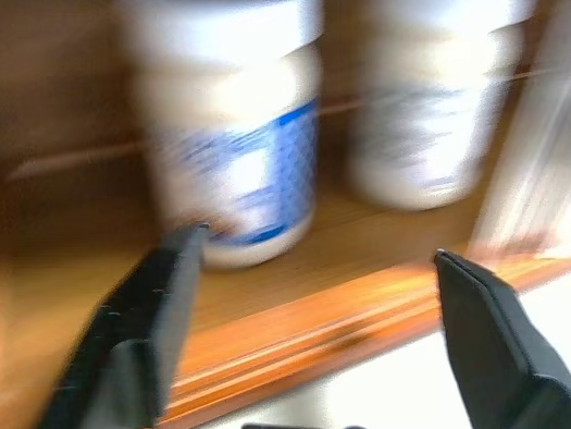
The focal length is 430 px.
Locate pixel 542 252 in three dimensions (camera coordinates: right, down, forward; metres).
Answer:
(0.096, 0.014, 0.157)

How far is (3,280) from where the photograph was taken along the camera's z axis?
16.5 centimetres

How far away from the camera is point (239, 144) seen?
13.4cm

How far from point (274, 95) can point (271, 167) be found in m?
0.02

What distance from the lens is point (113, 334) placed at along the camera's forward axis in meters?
0.07

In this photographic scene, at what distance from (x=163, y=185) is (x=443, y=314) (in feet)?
0.34

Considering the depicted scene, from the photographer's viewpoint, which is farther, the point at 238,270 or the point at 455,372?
the point at 238,270

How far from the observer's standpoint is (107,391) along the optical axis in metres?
0.07

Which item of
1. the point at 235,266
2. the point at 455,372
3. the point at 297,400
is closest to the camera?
the point at 455,372

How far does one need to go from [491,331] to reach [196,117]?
9.7 centimetres

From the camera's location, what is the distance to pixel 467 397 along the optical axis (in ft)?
0.30

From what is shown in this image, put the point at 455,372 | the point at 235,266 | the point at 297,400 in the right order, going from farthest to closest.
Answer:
the point at 235,266 > the point at 297,400 > the point at 455,372

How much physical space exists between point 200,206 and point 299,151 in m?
0.04

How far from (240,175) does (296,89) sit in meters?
0.03

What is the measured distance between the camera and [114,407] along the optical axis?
0.222 feet

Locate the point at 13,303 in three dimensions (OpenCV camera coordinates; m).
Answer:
(-0.098, 0.032, 0.155)

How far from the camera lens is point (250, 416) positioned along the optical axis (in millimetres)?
124

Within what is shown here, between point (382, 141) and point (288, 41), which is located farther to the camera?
point (382, 141)

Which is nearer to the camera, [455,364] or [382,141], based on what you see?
[455,364]

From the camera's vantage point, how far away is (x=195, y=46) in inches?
4.69

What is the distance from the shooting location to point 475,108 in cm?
16.2

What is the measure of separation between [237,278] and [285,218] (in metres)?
0.03

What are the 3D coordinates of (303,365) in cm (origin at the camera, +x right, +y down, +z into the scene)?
(0.6, 4.6, 13.0)
